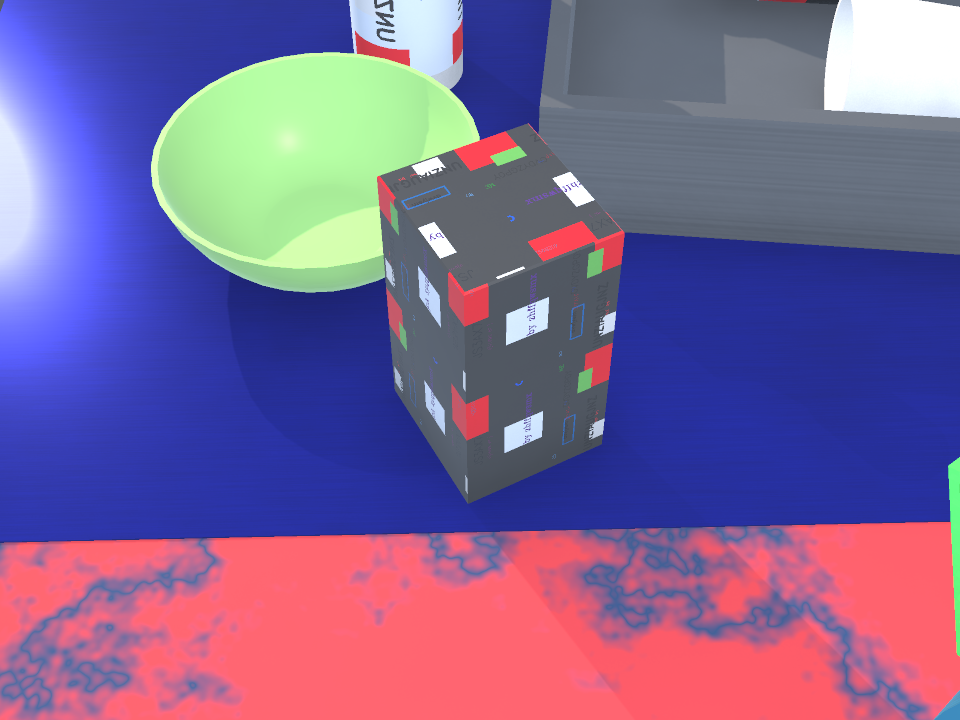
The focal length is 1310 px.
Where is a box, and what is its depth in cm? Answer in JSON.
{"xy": [500, 307], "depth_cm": 46.6}
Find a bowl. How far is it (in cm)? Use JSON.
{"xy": [300, 164], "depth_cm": 67.6}
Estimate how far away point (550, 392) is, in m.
0.519
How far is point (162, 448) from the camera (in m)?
0.567
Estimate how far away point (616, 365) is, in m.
0.597
